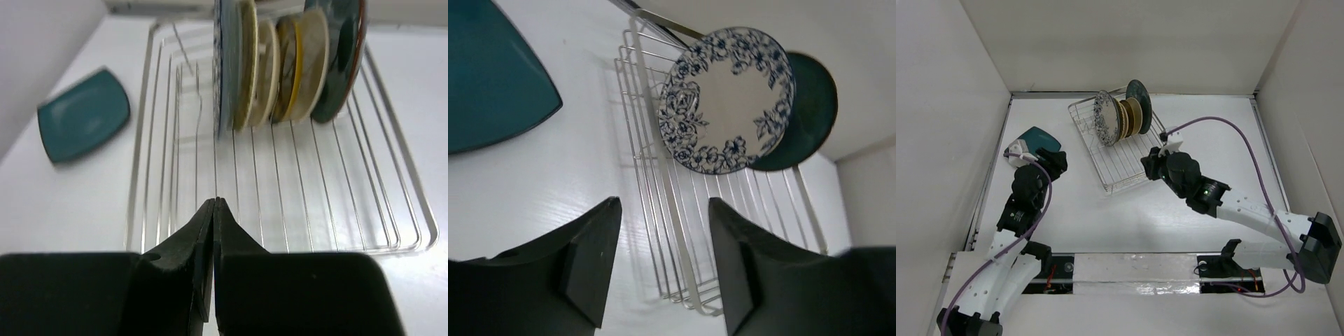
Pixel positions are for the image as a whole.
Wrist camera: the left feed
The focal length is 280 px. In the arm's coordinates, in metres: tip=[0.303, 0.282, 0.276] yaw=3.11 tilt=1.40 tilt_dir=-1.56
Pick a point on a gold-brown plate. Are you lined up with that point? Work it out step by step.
Gold-brown plate: at (286, 66)
Spot straight below the gripper: (267, 276)
Error right in the image: about 0.056 m
Error up in the image: about 0.217 m
Image right, in the arm's axes = (cos(yaw), sin(yaw)) = (cos(3.11), sin(3.11)) = (-1.000, 0.032)
Image up, in the arm's axes = (-sin(yaw), cos(yaw)) = (-0.032, -1.000)
Move = error right * image right + error up * image up = 0.056 * (-1.000, 0.032) + 0.217 * (-0.032, -1.000) = (-0.063, -0.215) m
New position = tip + move = (0.303, 0.282) + (-0.063, -0.215) = (0.240, 0.067) m
Distance to move = sqrt((-0.063)^2 + (-0.215)^2) = 0.224 m
Lined up (within 0.02 m)? 0.224 >= 0.02, so no
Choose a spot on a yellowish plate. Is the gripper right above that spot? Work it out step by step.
Yellowish plate: at (313, 63)
Spot straight below the gripper: (267, 276)
Error right in the image: about 0.086 m
Error up in the image: about 0.210 m
Image right, in the arm's axes = (cos(yaw), sin(yaw)) = (cos(3.11), sin(3.11)) = (-1.000, 0.032)
Image up, in the arm's axes = (-sin(yaw), cos(yaw)) = (-0.032, -1.000)
Move = error right * image right + error up * image up = 0.086 * (-1.000, 0.032) + 0.210 * (-0.032, -1.000) = (-0.093, -0.207) m
New position = tip + move = (0.303, 0.282) + (-0.093, -0.207) = (0.210, 0.075) m
Distance to move = sqrt((-0.093)^2 + (-0.207)^2) = 0.227 m
Lined up (within 0.02 m)? 0.227 >= 0.02, so no
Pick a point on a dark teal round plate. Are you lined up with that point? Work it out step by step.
Dark teal round plate: at (343, 56)
Spot straight below the gripper: (267, 276)
Error right in the image: about 0.114 m
Error up in the image: about 0.190 m
Image right, in the arm's axes = (cos(yaw), sin(yaw)) = (cos(3.11), sin(3.11)) = (-1.000, 0.032)
Image up, in the arm's axes = (-sin(yaw), cos(yaw)) = (-0.032, -1.000)
Move = error right * image right + error up * image up = 0.114 * (-1.000, 0.032) + 0.190 * (-0.032, -1.000) = (-0.120, -0.186) m
New position = tip + move = (0.303, 0.282) + (-0.120, -0.186) = (0.183, 0.096) m
Distance to move = sqrt((-0.120)^2 + (-0.186)^2) = 0.221 m
Lined up (within 0.02 m)? 0.221 >= 0.02, so no
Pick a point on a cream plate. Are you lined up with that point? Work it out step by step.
Cream plate: at (260, 63)
Spot straight below the gripper: (267, 276)
Error right in the image: about 0.027 m (measured parallel to the ground, though from here the point appears left of the landing spot)
Error up in the image: about 0.209 m
Image right, in the arm's axes = (cos(yaw), sin(yaw)) = (cos(3.11), sin(3.11)) = (-1.000, 0.032)
Image up, in the arm's axes = (-sin(yaw), cos(yaw)) = (-0.032, -1.000)
Move = error right * image right + error up * image up = 0.027 * (-1.000, 0.032) + 0.209 * (-0.032, -1.000) = (-0.034, -0.208) m
New position = tip + move = (0.303, 0.282) + (-0.034, -0.208) = (0.269, 0.074) m
Distance to move = sqrt((-0.034)^2 + (-0.208)^2) = 0.211 m
Lined up (within 0.02 m)? 0.211 >= 0.02, so no
